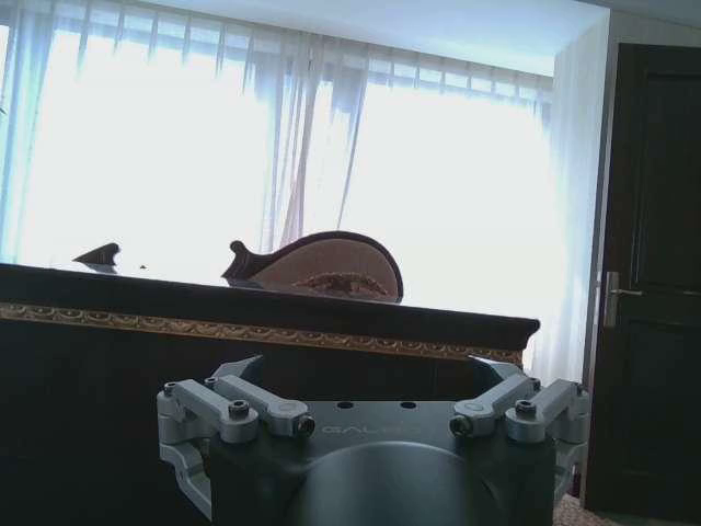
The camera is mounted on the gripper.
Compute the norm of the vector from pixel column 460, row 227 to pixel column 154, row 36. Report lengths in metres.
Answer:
2.3 m
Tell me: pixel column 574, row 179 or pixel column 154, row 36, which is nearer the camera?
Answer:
pixel column 574, row 179
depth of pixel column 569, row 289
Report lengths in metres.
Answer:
2.1 m
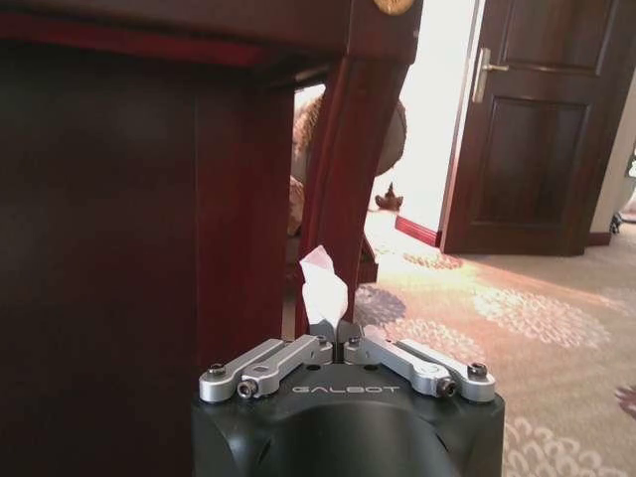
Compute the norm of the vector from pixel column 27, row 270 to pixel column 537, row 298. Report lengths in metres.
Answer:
1.7 m
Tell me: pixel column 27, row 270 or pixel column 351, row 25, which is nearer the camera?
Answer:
pixel column 351, row 25
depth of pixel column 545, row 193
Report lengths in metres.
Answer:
2.1 m
